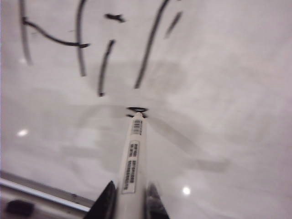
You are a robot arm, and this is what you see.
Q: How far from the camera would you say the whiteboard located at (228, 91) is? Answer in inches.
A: It's about 6.7 inches away.
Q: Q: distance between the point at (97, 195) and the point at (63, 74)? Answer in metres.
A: Close to 0.188 metres.
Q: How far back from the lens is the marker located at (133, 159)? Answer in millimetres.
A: Maybe 112 millimetres.
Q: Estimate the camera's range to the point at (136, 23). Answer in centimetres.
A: The point at (136, 23) sits about 15.1 centimetres away.
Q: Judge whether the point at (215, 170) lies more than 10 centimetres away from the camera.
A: Yes.
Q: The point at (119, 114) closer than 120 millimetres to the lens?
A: No.
